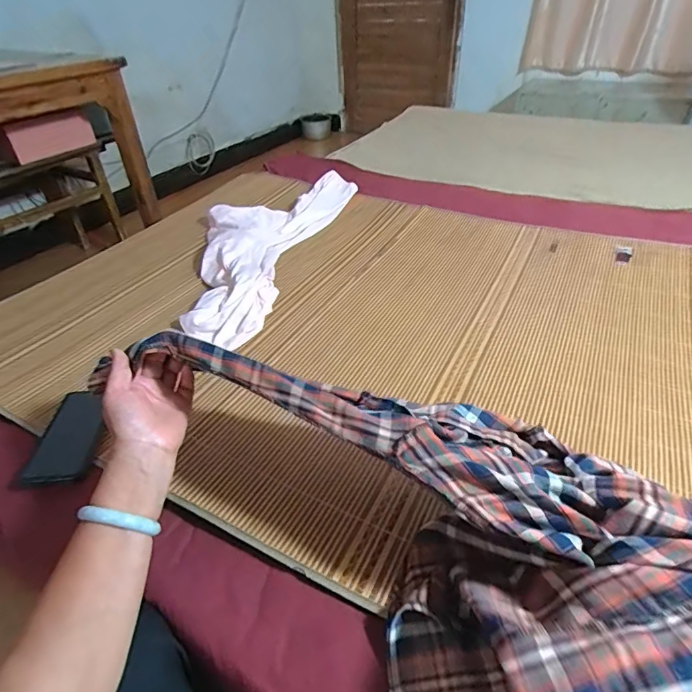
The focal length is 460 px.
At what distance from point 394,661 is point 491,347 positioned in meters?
0.504

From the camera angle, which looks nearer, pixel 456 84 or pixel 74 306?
pixel 74 306

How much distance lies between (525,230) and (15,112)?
1.537 metres

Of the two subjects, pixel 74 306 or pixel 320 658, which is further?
pixel 74 306

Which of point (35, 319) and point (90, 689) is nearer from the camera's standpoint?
point (90, 689)

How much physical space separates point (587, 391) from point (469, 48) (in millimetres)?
2283

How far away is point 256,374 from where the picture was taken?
453 millimetres

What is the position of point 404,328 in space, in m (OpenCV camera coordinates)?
(0.109, -0.033, 0.859)

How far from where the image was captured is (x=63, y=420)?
639 millimetres

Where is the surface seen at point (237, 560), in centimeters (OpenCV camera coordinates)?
(-12.0, 23.6, 50.1)

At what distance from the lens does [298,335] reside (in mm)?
829

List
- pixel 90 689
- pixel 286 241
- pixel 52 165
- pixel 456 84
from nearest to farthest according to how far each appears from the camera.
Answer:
1. pixel 90 689
2. pixel 286 241
3. pixel 52 165
4. pixel 456 84

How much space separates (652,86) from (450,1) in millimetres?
1031

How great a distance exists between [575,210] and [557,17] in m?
1.593

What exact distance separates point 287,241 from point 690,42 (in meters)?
2.242

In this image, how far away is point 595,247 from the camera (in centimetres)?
100.7

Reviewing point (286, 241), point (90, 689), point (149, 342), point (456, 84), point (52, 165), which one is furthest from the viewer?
point (456, 84)

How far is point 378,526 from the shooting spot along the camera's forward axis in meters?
0.514

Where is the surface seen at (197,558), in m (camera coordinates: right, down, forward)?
(-0.164, 0.235, 0.505)

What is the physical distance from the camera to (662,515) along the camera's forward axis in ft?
1.162

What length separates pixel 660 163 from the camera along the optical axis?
54.85 inches

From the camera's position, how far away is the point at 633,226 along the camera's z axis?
3.557 ft

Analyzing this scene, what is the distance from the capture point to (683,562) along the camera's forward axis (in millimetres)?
326
